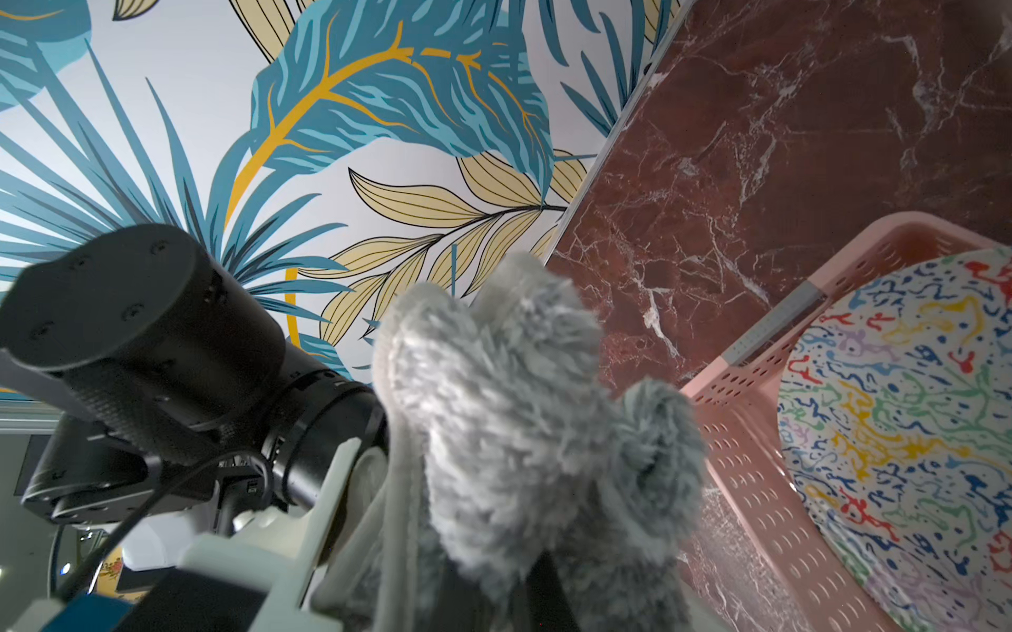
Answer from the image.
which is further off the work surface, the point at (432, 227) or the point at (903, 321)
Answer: The point at (432, 227)
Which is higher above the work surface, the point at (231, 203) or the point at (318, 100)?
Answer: The point at (231, 203)
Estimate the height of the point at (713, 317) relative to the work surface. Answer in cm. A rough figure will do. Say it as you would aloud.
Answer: Zero centimetres
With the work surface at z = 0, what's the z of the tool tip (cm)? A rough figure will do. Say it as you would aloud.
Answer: Thirty-five centimetres
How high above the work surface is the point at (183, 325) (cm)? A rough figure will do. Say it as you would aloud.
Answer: Forty-three centimetres
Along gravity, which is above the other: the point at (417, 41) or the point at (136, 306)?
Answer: The point at (136, 306)
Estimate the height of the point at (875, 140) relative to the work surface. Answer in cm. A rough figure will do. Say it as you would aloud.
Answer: Zero centimetres
